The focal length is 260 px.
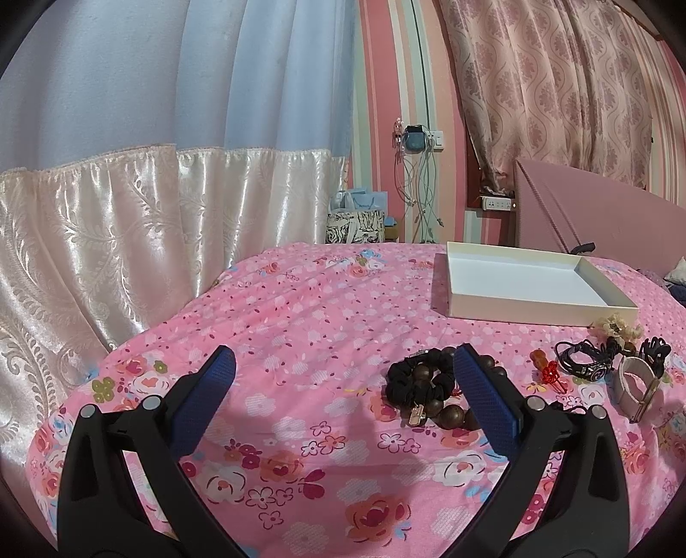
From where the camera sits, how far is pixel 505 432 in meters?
0.057

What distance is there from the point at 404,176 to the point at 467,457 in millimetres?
1164

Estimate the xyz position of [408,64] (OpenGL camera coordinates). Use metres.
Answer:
(0.304, 0.964, -0.913)

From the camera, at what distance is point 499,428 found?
60 mm

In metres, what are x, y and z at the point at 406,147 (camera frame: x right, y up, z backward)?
(0.286, 0.567, -1.072)

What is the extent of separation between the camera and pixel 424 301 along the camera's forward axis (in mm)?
355

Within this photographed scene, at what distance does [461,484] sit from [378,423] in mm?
80

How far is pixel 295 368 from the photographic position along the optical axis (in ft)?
0.772

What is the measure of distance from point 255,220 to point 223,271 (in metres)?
0.147

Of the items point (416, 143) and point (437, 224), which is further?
point (437, 224)

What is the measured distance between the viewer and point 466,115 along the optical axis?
3.013 ft

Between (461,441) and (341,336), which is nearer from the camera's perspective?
(461,441)

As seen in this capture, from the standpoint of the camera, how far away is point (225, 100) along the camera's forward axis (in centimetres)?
34.9

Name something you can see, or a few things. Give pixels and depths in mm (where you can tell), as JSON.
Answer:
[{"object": "pink floral bedspread", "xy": [300, 322], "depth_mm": 303}, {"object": "red knot charm", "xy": [552, 374], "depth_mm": 179}, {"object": "cream scrunchie", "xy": [617, 326]}, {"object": "dark braided bracelet", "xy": [585, 363]}, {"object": "white cuff", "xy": [634, 384]}, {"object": "shallow white tray", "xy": [536, 307], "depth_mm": 262}]

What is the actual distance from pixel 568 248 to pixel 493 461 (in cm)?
124.9

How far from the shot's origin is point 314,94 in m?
0.596

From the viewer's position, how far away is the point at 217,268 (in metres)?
0.454

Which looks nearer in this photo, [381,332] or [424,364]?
[424,364]
